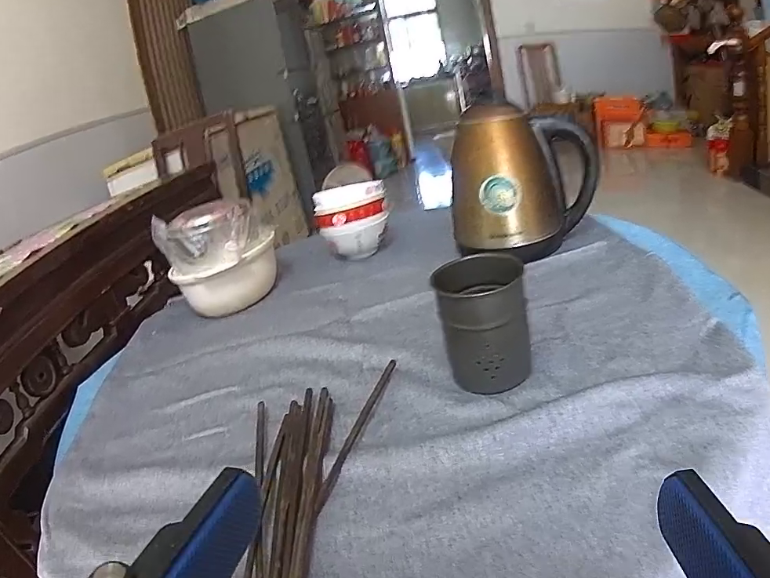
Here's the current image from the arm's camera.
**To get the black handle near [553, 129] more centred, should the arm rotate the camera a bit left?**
no

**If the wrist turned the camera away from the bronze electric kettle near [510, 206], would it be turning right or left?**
left

